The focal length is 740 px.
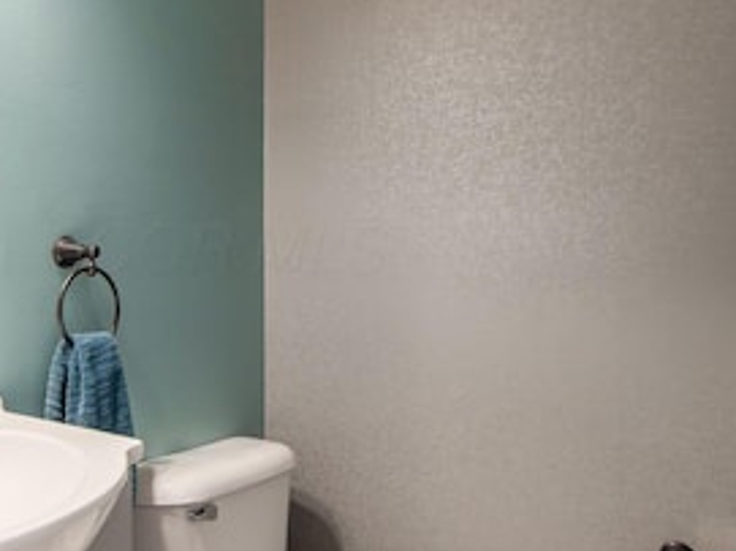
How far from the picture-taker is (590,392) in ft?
5.20

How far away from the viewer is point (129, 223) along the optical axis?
1.42 meters

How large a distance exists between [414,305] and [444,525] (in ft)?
1.58

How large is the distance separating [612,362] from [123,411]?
939 mm

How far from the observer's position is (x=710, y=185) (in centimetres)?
150

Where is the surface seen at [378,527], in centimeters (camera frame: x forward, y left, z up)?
(178, -1, -58)

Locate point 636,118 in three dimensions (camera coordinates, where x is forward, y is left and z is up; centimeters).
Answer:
(154, -49, 30)

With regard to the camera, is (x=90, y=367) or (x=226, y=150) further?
(x=226, y=150)

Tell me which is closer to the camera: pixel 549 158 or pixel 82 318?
pixel 82 318

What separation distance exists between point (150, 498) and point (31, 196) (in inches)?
22.7

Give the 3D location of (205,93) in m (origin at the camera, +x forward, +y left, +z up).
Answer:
(1.63, 0.38, 0.41)

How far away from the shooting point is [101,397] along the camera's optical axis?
121cm

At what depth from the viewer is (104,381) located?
47.8 inches

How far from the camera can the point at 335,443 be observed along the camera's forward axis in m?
1.81

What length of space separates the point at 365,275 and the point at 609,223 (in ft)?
1.71

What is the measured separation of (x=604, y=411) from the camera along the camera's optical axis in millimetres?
1576

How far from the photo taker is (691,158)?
1511mm

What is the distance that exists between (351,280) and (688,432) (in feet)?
2.37

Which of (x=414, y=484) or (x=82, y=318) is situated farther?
(x=414, y=484)

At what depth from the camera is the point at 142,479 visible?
131 cm

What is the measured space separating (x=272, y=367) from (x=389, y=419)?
0.32 metres
